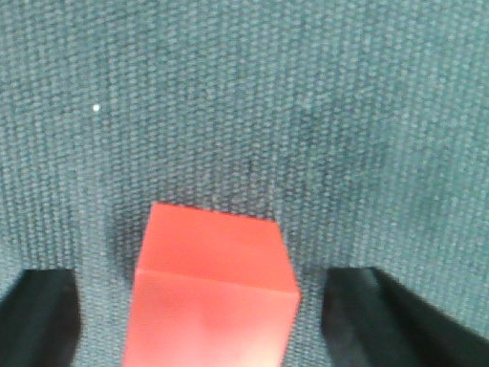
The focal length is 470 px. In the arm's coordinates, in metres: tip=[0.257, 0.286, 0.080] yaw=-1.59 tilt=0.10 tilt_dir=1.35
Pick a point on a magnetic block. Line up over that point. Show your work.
Magnetic block: pixel (209, 317)
Where the gripper would land: (194, 290)
Gap right in the image ≈ 0.005 m
Gap up in the image ≈ 0.007 m (measured parallel to the ground, though from here the point appears below the landing spot)
Image right, in the arm's axes = (cos(yaw), sin(yaw)) = (cos(-1.59), sin(-1.59)) = (-0.019, -1.000)
Image up, in the arm's axes = (-sin(yaw), cos(yaw)) = (1.000, -0.019)
Move = gap right × image right + gap up × image up = 0.005 × (-0.019, -1.000) + 0.007 × (1.000, -0.019) = (0.007, -0.005) m
Target = tip + move = (0.257, 0.286) + (0.007, -0.005) = (0.264, 0.281) m
Distance to move = √(0.007² + (-0.005)²) = 0.009 m
Lined up before the move (within 0.02 m)? 0.009 < 0.02, so yes
